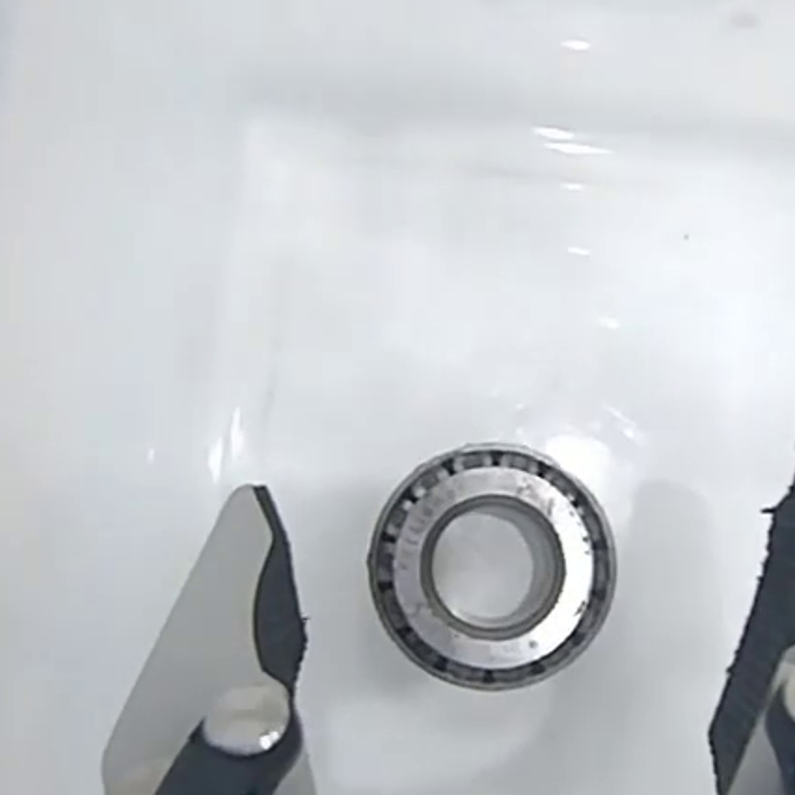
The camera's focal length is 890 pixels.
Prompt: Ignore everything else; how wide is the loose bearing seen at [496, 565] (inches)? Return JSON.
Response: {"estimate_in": 1.5}

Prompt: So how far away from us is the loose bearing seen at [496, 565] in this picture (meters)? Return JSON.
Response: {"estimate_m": 0.148}

